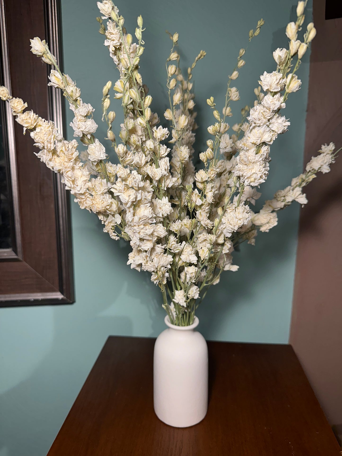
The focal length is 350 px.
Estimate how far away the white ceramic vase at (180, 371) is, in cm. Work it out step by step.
Edges: (167, 315), (167, 425)
True size ≈ 25.2 cm
Size in the image = 425 - 315 = 110 px
Distance = focal length * true size / size in the image = 350 * 25.2 / 110 = 80.2 cm
